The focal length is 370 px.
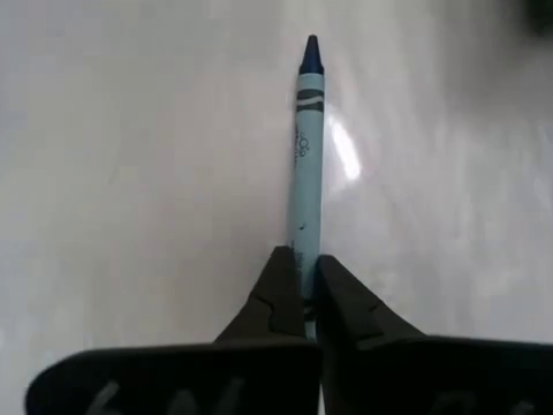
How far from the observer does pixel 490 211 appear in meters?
0.121

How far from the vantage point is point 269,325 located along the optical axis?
0.065 m

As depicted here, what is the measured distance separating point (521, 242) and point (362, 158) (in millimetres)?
58

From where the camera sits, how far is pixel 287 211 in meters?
0.118

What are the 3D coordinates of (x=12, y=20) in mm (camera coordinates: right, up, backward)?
(-86, 61, -118)

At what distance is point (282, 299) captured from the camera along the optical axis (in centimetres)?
7.6

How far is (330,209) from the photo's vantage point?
0.389ft

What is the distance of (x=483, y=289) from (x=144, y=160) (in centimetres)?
11.5

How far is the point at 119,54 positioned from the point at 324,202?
0.267 ft

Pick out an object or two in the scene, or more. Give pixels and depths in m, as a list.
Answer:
- light-blue crayon (304,151): 0.112 m

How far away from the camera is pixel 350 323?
0.066 m

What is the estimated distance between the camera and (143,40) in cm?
12.0

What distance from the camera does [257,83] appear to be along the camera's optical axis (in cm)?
12.0

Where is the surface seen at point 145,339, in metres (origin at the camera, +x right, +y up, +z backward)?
(-0.040, -0.041, -0.114)

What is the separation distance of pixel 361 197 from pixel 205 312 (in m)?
0.061
